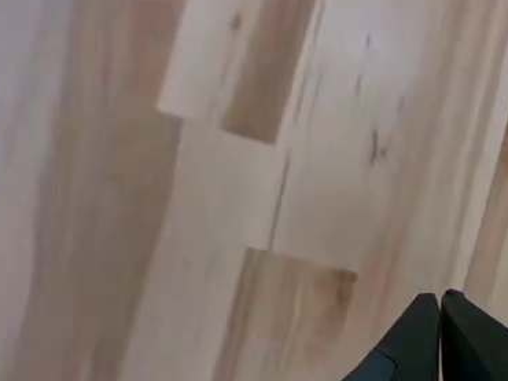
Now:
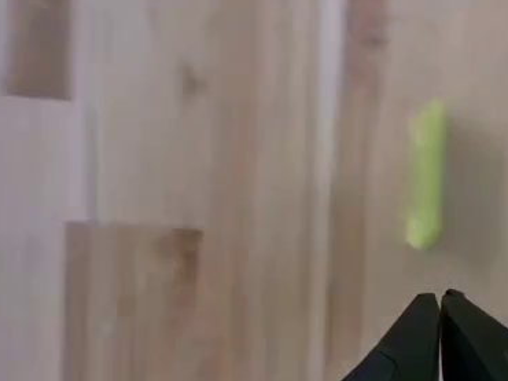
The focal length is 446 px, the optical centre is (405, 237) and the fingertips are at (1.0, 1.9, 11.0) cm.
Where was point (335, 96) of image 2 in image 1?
[489, 182]
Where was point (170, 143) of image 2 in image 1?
[347, 197]
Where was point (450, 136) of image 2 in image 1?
out of view
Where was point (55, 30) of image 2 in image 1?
[275, 85]
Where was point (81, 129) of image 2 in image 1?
[277, 171]
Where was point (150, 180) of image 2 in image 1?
[323, 225]
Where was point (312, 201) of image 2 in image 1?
[452, 268]
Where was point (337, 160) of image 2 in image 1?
[479, 234]
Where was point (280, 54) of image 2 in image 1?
[452, 139]
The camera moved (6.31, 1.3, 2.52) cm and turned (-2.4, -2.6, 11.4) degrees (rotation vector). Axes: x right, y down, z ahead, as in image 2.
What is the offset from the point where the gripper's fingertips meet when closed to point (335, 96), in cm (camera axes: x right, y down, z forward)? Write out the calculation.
Same point in image 1: (489, 182)
Lens distortion: small
Corrected for the turn = (489, 182) rotated by (2.4, 2.6, -11.4) degrees = (496, 145)
Parallax in x = 496 − 335 = 161 px
Pixels from centre = 496 − 405 = 91 px
Depth = (focal length × move right − pixels from centre × move ahead) / parallax = (446 × 6.31 − 91 × 2.52) / 161 = (2814.26 − 229.32) / 161 = 2584.94 / 161 = 16.1 cm
Right of the camera = (x − centre x) × depth / focal length = (335 − 405) × 16.1 / 446 = -2.5 cm
Down from the camera = (y − centre y) × depth / focal length = (96 − 237) × 16.1 / 446 = -5.1 cm
Offset = (right, down, depth) − fingertips = (-2.5, -5.1, 16.1) − (1.0, 1.9, 11.0) = (-3.5, -7.0, 5.1) cm
Between the fingers? no
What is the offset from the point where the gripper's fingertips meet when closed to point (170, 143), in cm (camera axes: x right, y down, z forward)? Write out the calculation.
Same point in image 1: (347, 197)
Lens distortion: small
Corrected for the turn = (347, 197) rotated by (2.4, 2.6, -11.4) degrees = (359, 189)
Parallax in x = 359 − 170 = 189 px
Pixels from centre = 359 − 405 = -46 px
Depth = (focal length × move right − pixels from centre × move ahead) / parallax = (446 × 6.31 − (-46) × 2.52) / 189 = (2814.26 − (-115.92)) / 189 = 2930.18 / 189 = 15.5 cm
Right of the camera = (x − centre x) × depth / focal length = (170 − 405) × 15.5 / 446 = -8.2 cm
Down from the camera = (y − centre y) × depth / focal length = (143 − 237) × 15.5 / 446 = -3.3 cm
Offset = (right, down, depth) − fingertips = (-8.2, -3.3, 15.5) − (1.0, 1.9, 11.0) = (-9.2, -5.2, 4.5) cm
Between the fingers? no
